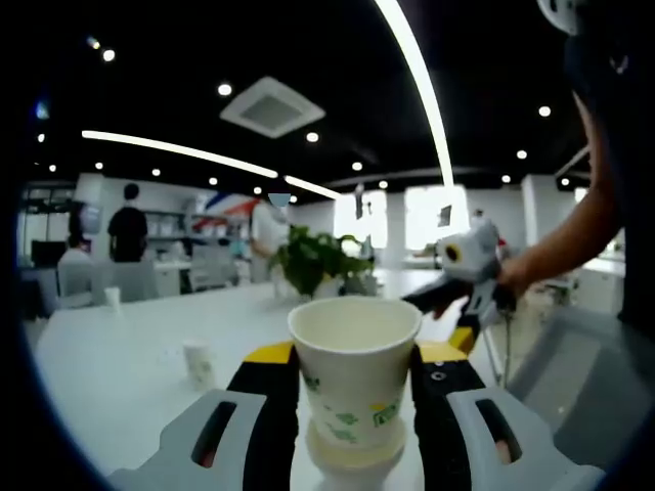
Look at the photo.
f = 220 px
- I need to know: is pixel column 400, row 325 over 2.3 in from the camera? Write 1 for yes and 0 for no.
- 1
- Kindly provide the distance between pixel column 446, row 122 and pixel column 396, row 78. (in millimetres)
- 1279 mm.
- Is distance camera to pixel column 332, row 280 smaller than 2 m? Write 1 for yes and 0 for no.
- 1
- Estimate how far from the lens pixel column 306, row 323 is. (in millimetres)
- 118 mm.
